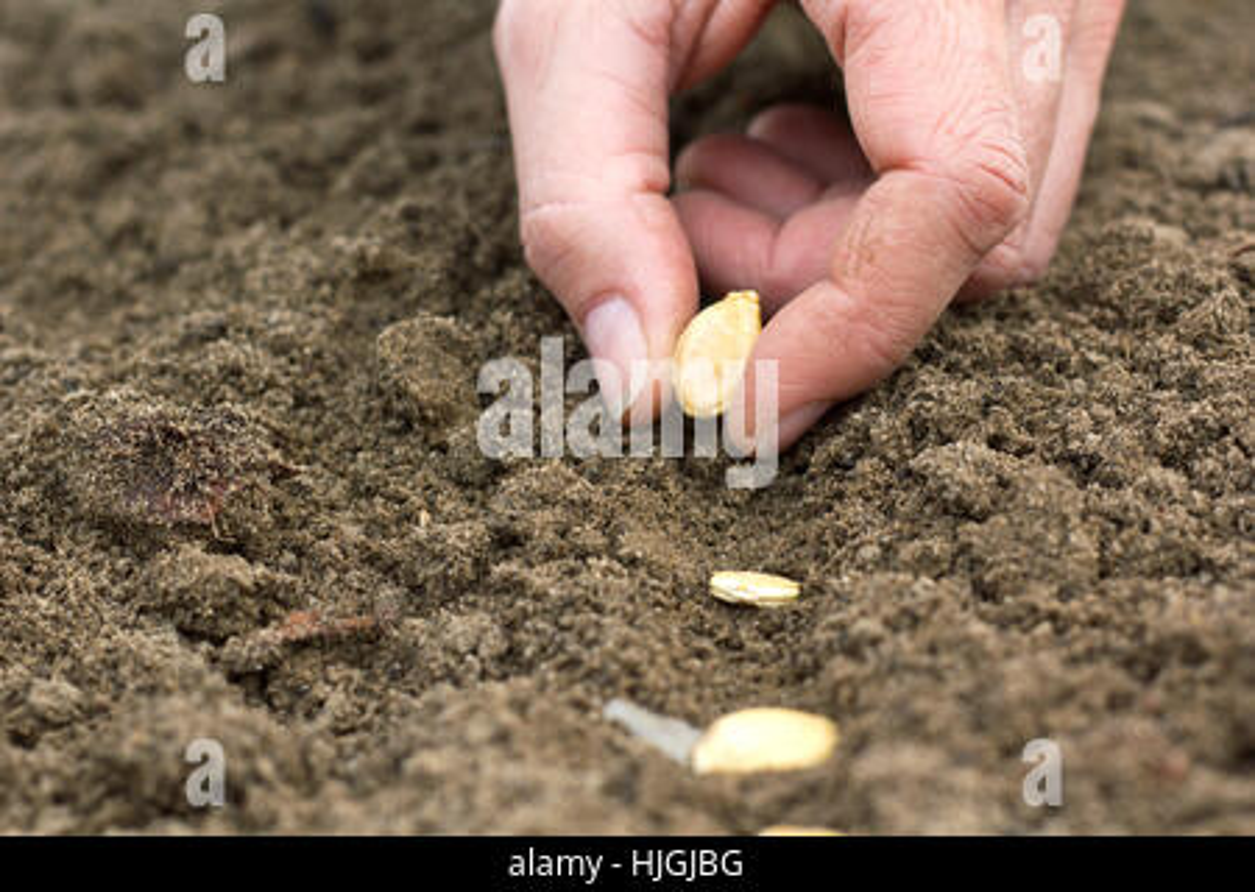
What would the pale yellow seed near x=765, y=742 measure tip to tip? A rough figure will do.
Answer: 18 mm
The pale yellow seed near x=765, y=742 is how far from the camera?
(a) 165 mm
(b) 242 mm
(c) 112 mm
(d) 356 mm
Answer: b
